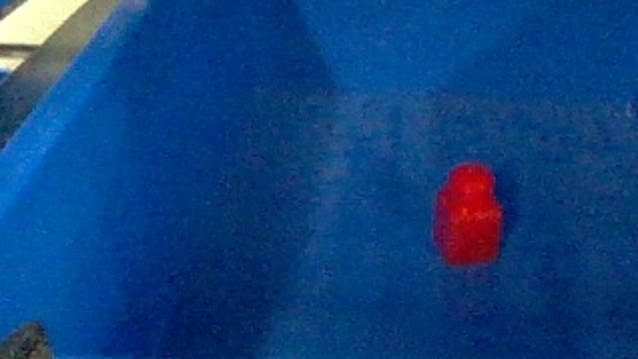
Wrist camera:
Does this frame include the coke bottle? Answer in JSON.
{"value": false}

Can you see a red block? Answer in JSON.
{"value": true}

